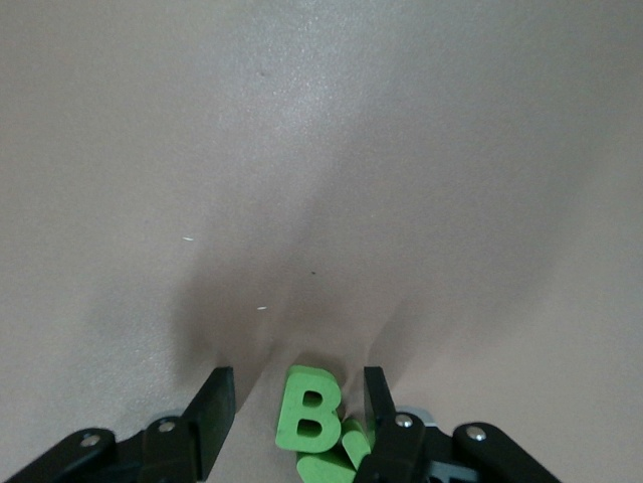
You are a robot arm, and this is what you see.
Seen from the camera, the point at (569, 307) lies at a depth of 16.6 centimeters.
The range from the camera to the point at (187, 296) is 15.1 centimeters.
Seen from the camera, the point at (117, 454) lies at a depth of 10.5 centimeters.
